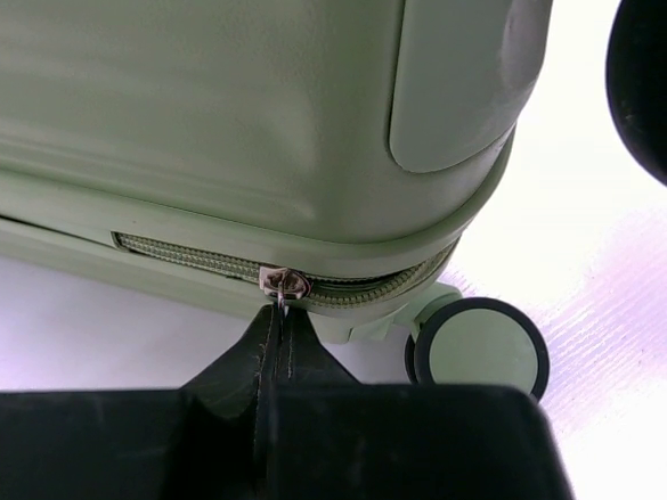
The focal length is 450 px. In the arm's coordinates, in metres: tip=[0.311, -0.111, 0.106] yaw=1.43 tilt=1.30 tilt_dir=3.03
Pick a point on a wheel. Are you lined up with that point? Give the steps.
Wheel: pixel (478, 341)
Spot straight below the gripper: (286, 318)
Gap right in the picture: about 0.077 m
Gap up in the picture: about 0.004 m
Picture right, in the arm's axes = (cos(yaw), sin(yaw)) = (cos(1.43), sin(1.43)) = (0.140, 0.990)
Picture up, in the arm's axes = (-sin(yaw), cos(yaw)) = (-0.990, 0.140)
Move = gap right * picture right + gap up * picture up = 0.077 * (0.140, 0.990) + 0.004 * (-0.990, 0.140) = (0.007, 0.077) m
New position = tip + move = (0.311, -0.111) + (0.007, 0.077) = (0.318, -0.034) m
Length of the move = sqrt(0.007^2 + 0.077^2) = 0.077 m
Lined up (within 0.02 m)? 0.077 >= 0.02, so no
